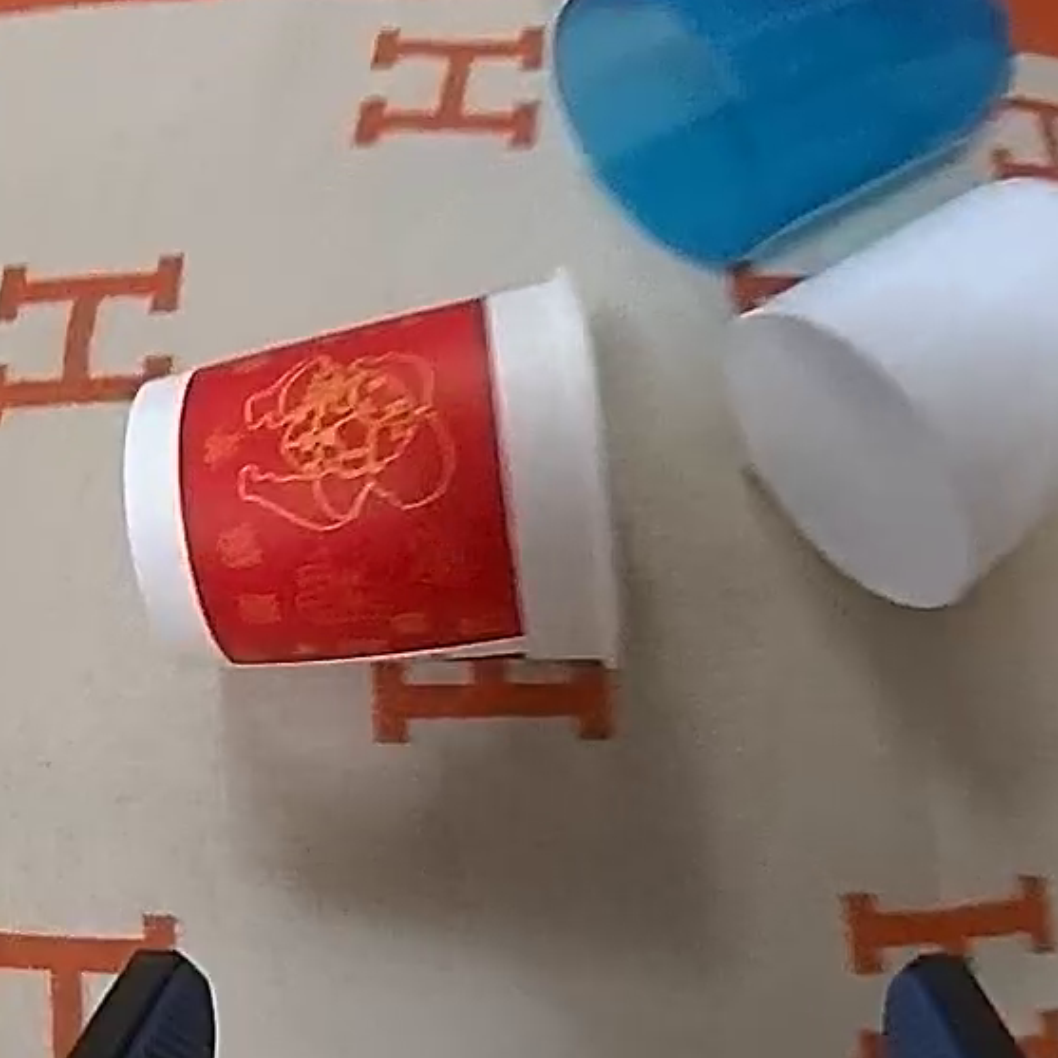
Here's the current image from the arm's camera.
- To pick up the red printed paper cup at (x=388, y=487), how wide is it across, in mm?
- The red printed paper cup at (x=388, y=487): about 56 mm.
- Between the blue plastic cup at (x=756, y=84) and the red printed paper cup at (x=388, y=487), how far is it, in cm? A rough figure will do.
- Approximately 12 cm.
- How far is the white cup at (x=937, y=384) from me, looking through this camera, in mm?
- The white cup at (x=937, y=384) sits about 203 mm away.
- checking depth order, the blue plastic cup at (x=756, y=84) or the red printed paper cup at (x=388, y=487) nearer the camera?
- I'd say the red printed paper cup.
